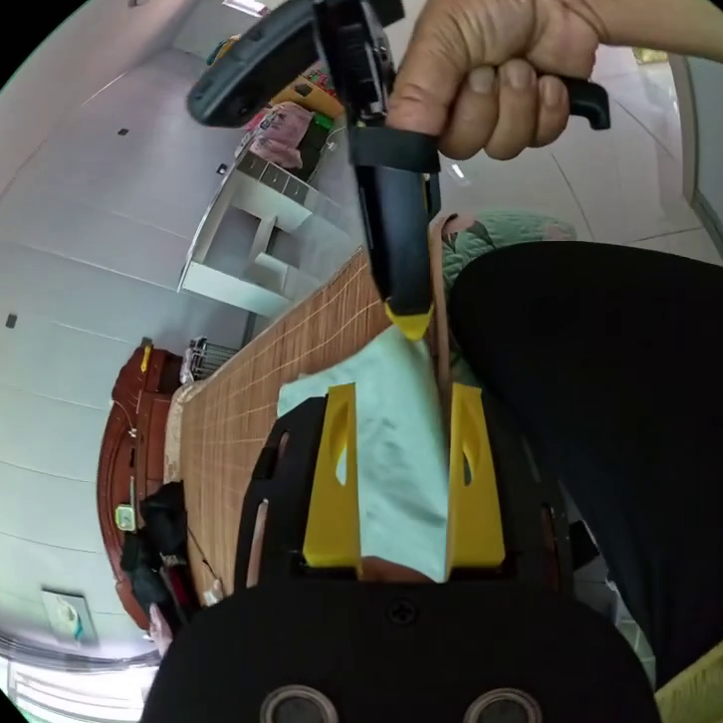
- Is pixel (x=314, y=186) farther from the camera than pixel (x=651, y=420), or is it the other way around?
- pixel (x=314, y=186)
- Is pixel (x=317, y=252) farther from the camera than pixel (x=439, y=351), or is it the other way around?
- pixel (x=317, y=252)
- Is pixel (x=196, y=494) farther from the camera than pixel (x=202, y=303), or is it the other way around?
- pixel (x=202, y=303)
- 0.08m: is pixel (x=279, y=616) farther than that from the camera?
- nope
